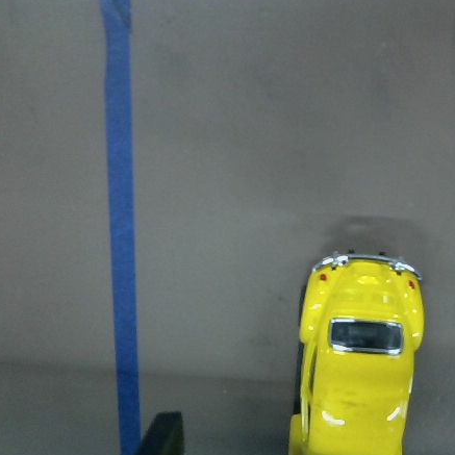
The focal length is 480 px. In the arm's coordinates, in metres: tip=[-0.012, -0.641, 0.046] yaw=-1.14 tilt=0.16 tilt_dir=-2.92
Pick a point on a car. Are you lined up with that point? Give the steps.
Car: at (362, 305)
Spot straight below the gripper: (326, 409)
Offset right in the picture: about 0.014 m
Offset up in the picture: about 0.033 m
Picture right, in the arm's axes = (cos(yaw), sin(yaw)) = (cos(-1.14), sin(-1.14)) = (0.418, -0.909)
Picture up, in the arm's axes = (-sin(yaw), cos(yaw)) = (0.909, 0.418)
Move = offset right * picture right + offset up * picture up = 0.014 * (0.418, -0.909) + 0.033 * (0.909, 0.418) = (0.036, 0.001) m
Target = tip + move = (-0.012, -0.641) + (0.036, 0.001) = (0.024, -0.640) m
Length of the move = sqrt(0.036^2 + 0.001^2) = 0.036 m
Lined up (within 0.02 m)? 0.036 >= 0.02, so no
